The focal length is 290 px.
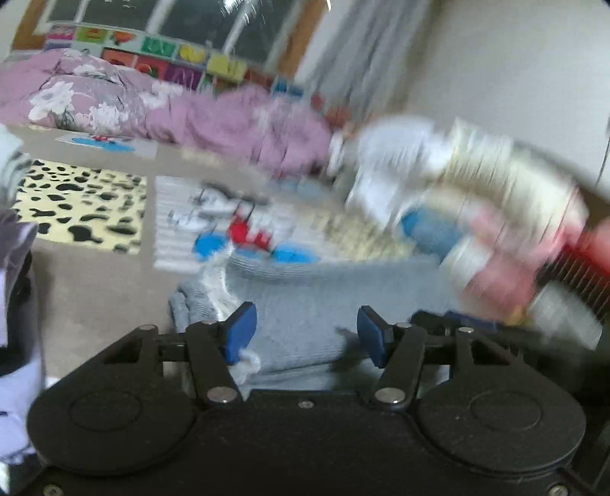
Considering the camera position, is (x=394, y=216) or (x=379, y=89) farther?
(x=379, y=89)

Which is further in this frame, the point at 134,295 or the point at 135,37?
the point at 135,37

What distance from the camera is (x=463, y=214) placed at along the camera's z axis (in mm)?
628

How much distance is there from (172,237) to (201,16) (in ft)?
3.961

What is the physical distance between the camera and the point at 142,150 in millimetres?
615

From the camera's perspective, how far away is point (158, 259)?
0.253 meters

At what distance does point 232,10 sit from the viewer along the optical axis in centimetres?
92.6

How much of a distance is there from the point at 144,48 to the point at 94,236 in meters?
1.118

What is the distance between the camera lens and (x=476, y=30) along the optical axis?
42.22 inches

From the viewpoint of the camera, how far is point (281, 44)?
47.23 inches

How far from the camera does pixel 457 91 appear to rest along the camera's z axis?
1.242 metres

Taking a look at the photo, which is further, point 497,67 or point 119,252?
point 497,67

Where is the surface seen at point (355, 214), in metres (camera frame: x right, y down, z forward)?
(0.141, -0.090, 0.810)

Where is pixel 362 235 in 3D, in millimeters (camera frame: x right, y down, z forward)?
(124, -22, 624)

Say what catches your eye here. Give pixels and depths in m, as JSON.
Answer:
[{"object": "crumpled pink floral quilt", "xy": [172, 111], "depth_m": 0.810}]

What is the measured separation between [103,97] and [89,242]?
2.581 feet

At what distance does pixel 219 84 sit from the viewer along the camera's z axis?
1091 mm

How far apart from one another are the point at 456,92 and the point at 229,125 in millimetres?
1214
